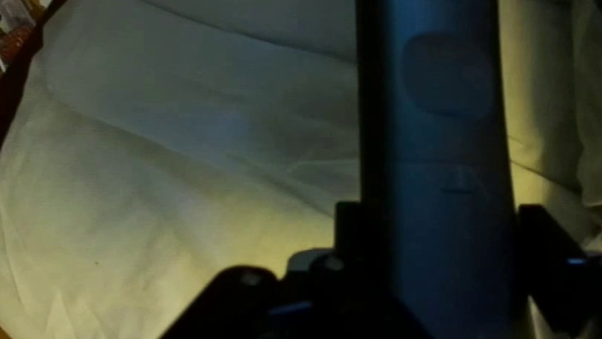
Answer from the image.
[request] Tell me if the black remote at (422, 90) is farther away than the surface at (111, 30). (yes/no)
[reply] no
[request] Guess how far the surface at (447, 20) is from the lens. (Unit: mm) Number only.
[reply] 150
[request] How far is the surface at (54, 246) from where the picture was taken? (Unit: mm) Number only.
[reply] 306
